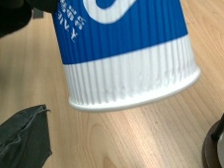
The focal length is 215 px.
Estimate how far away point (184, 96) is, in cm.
26.6
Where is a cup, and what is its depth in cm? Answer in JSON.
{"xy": [126, 45], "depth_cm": 9.0}
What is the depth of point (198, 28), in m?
0.365
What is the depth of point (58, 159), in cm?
21.5
